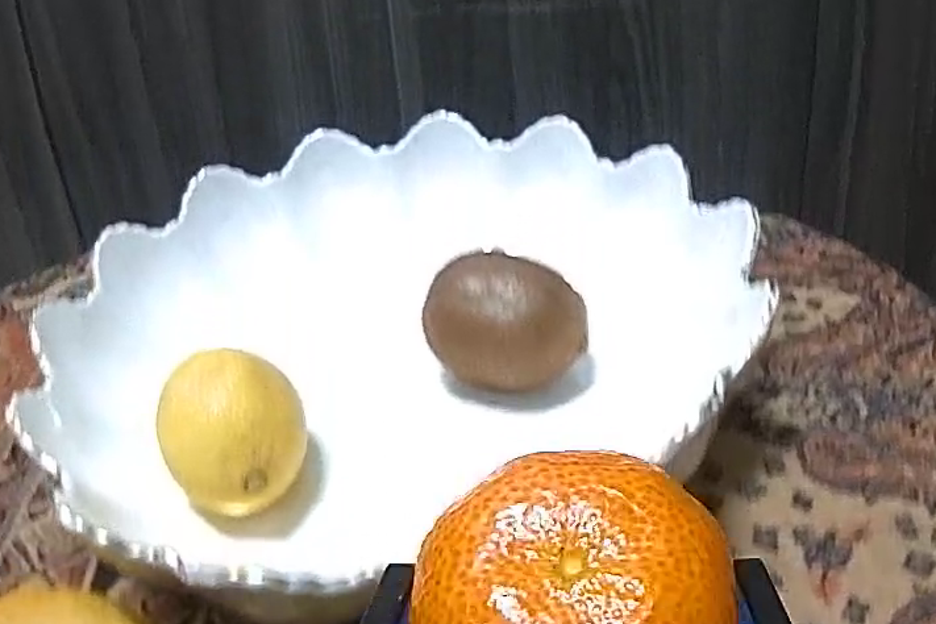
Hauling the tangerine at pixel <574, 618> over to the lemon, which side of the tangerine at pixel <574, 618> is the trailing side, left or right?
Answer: Right.
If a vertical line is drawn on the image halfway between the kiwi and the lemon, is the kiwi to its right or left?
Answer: Right.
